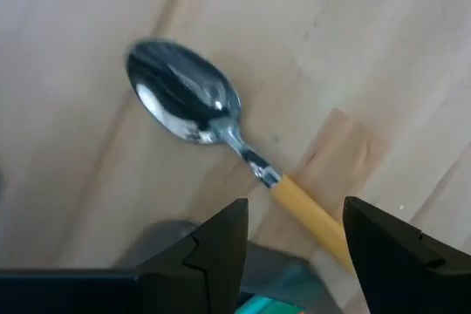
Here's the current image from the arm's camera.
> State the distance between the gripper fingertips and the yellow-handled spoon at (307,210). I need it in meters. Format: JSON
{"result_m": 0.061}
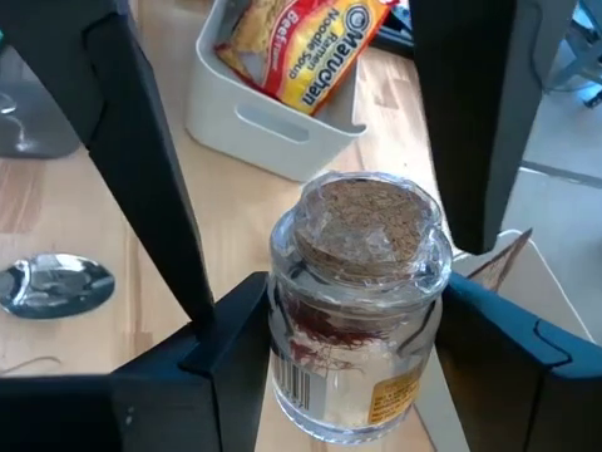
> State the distance between the gripper fingertips and the noodle packet at (310,57). I need it in meters. Format: JSON
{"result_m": 0.297}
